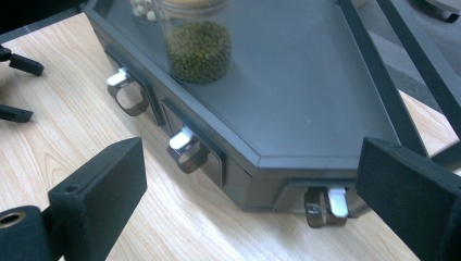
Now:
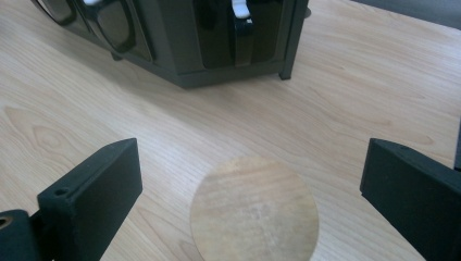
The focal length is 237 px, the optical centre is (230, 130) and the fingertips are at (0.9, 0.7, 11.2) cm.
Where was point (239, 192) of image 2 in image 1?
out of view
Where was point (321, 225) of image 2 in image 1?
out of view
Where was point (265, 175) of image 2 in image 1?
out of view
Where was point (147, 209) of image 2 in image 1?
out of view
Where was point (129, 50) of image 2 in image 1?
[200, 166]
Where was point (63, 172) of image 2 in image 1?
out of view
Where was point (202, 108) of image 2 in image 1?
[262, 240]
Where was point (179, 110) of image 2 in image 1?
[239, 238]
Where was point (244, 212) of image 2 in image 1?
out of view
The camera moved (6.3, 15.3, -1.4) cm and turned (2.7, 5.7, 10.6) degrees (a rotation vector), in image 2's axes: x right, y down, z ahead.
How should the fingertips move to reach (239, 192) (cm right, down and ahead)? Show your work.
Match in image 1: out of view, so can't triangulate
Estimated depth: about 12.5 cm
Right of the camera = (x - centre x) * depth / focal length = (239 - 230) * 12.5 / 237 = 0.5 cm
Down from the camera = (y - centre y) * depth / focal length = (192 - 130) * 12.5 / 237 = 3.3 cm
Offset = (right, down, depth) - fingertips = (0.5, 3.3, 12.5) - (0.9, 0.7, 11.2) = (-0.4, 2.6, 1.3) cm
Between the fingers? no
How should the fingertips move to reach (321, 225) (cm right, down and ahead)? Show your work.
Match in image 1: out of view, so can't triangulate
Estimated depth: about 19.6 cm
Right of the camera = (x - centre x) * depth / focal length = (321 - 230) * 19.6 / 237 = 7.5 cm
Down from the camera = (y - centre y) * depth / focal length = (225 - 130) * 19.6 / 237 = 7.9 cm
Offset = (right, down, depth) - fingertips = (7.5, 7.9, 19.6) - (0.9, 0.7, 11.2) = (6.6, 7.2, 8.4) cm
Between the fingers? no
